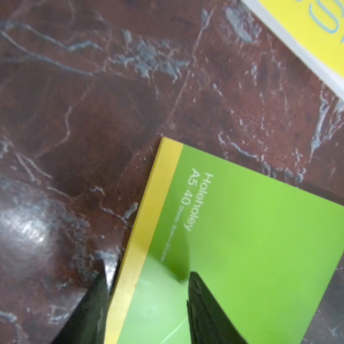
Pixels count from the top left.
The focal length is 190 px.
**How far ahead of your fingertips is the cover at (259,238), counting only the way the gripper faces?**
23 millimetres

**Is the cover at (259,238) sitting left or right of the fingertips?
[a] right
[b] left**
a

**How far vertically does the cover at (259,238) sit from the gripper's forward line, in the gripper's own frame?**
Up: 2 millimetres

